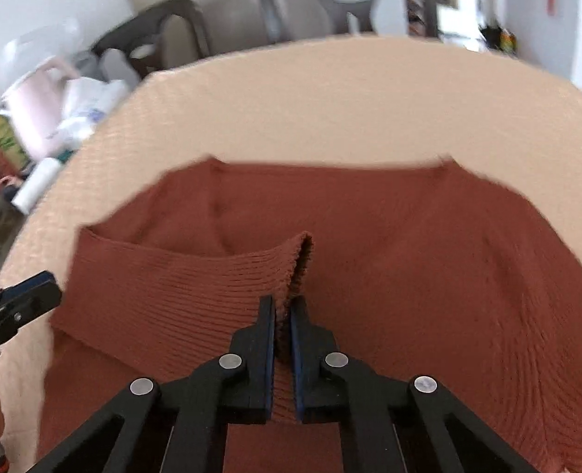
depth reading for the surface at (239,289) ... 0.14 meters
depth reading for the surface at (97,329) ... 0.15 meters
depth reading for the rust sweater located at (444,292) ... 0.13 meters
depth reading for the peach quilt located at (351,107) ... 0.25 meters
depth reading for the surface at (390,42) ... 0.34 meters
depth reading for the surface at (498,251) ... 0.13 meters
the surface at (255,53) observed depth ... 0.42 meters
